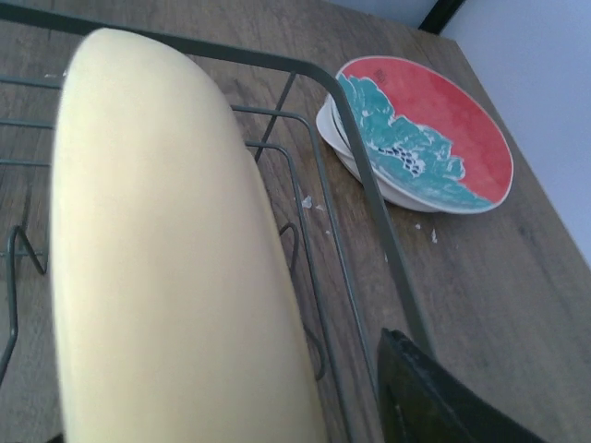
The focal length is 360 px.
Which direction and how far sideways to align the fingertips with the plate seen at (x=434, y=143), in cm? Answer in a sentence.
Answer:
That's 14.8cm right.
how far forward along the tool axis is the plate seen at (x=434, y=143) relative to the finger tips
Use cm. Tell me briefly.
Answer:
32.3cm along the approach axis.
